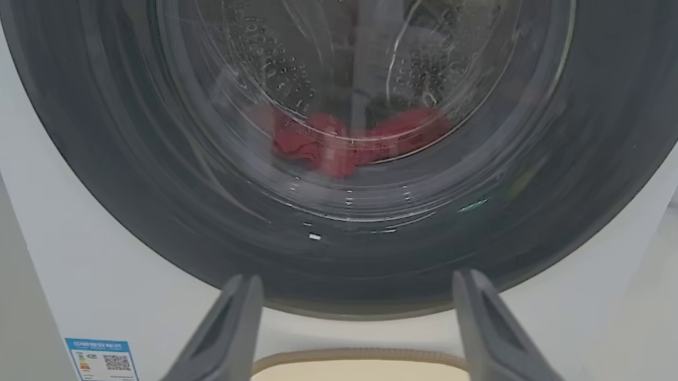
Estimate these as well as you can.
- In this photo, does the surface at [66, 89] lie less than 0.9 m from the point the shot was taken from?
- yes
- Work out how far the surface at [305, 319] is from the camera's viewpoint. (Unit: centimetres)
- Maybe 49.5 cm.
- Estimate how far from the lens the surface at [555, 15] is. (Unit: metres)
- The surface at [555, 15] sits about 0.374 m away.
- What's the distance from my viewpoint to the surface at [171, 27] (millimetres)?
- 381 mm or so.
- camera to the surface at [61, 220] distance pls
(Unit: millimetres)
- That's 445 mm.
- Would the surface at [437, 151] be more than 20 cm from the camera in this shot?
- yes
